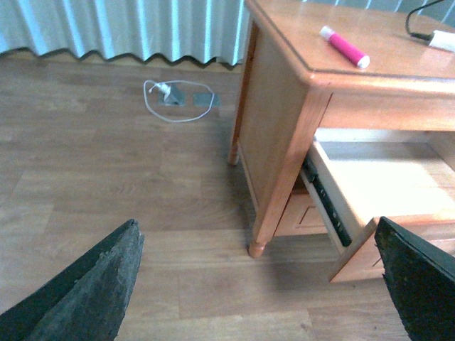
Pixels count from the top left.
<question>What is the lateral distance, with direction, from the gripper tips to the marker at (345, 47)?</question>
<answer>6.4in to the right</answer>
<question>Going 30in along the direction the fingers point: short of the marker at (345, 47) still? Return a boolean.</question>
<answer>False</answer>
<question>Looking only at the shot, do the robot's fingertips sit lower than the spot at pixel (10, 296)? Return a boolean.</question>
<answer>False</answer>
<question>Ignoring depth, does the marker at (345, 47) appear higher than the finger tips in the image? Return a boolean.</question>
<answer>True</answer>
